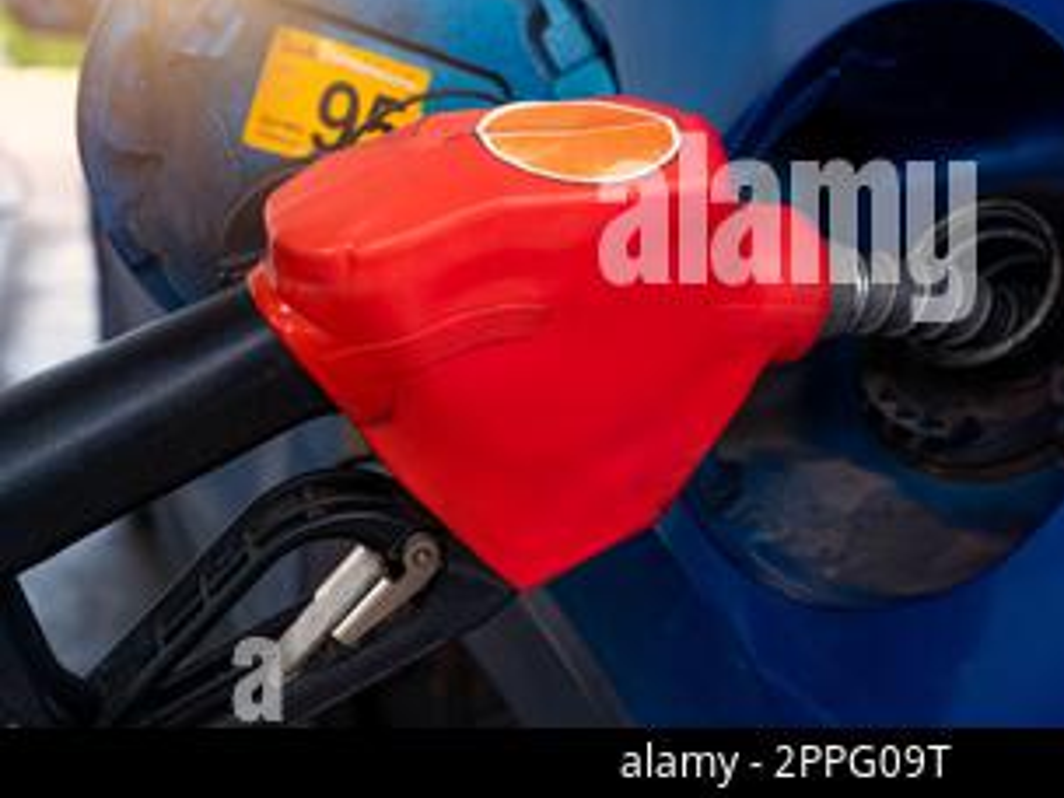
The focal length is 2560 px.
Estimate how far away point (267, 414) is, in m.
0.626
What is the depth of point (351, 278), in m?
0.605
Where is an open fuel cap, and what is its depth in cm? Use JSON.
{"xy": [306, 61], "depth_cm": 81.1}
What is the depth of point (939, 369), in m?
0.802
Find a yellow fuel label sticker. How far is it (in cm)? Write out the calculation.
Pixel: (330, 96)
Endpoints: (253, 106), (428, 85)
Size in pixels = √((428 − 253)² + (106 − 85)²) = 176 px
Actual size ≈ 5.6 cm
Depth = focal length × actual size ÷ size in pixels = 2560 × 5.6 ÷ 176 = 81.5 cm
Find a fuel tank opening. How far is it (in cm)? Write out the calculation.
Pixel: (943, 390)
Endpoints: (866, 600), (1013, 12)
Size in pixels = √((1013 − 866)² + (600 − 12)²) = 606 px
Actual size ≈ 18.7 cm
Depth = focal length × actual size ÷ size in pixels = 2560 × 18.7 ÷ 606 = 79.0 cm
